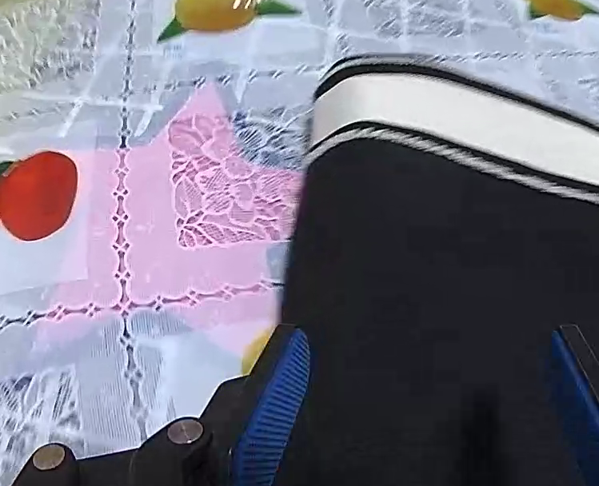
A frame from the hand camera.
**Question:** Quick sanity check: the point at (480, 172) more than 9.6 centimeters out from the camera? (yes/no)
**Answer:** Yes

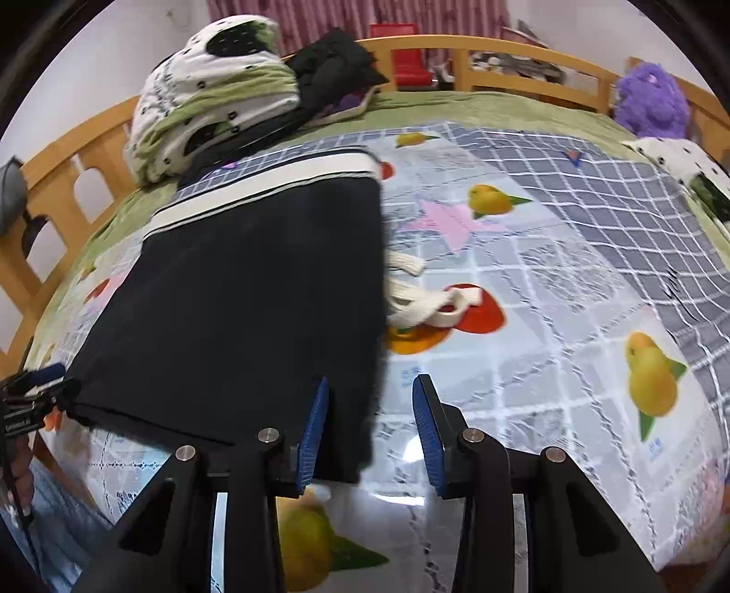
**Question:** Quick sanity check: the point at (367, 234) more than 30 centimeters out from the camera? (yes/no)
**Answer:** No

